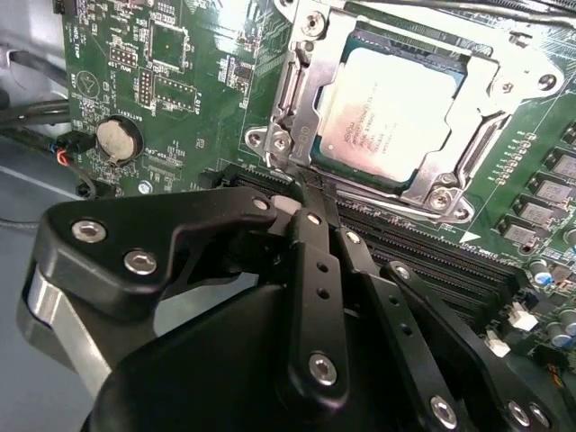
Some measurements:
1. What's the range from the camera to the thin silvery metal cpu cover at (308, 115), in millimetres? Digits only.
140
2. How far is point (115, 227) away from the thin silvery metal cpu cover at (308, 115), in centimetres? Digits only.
8.9
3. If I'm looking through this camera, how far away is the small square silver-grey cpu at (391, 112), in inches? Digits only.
5.1
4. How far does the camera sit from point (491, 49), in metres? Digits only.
0.117
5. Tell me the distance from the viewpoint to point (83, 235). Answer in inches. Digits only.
2.7
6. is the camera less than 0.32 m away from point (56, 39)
Yes.
